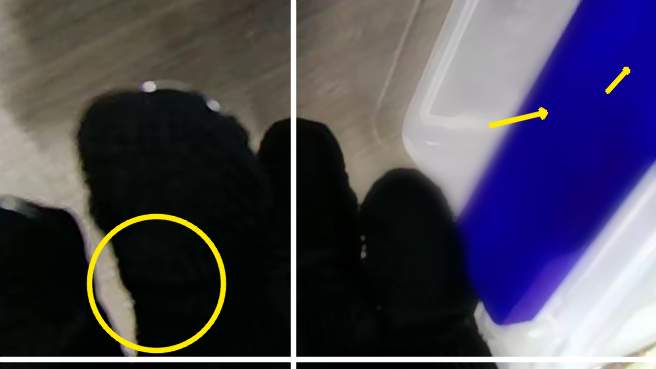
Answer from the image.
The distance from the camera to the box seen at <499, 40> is 6.4 inches.
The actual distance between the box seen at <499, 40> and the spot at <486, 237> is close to 3.1 inches.
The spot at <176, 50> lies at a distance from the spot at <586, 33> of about 3.0 inches.
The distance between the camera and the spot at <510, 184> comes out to 3.8 inches.
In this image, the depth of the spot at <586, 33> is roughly 3.4 inches.
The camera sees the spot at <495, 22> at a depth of 6.2 inches.
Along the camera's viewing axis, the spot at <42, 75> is 4.4 inches out.
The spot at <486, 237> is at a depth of 4.1 inches.
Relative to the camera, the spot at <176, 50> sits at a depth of 4.7 inches.
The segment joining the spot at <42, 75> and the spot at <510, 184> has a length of 3.4 inches.
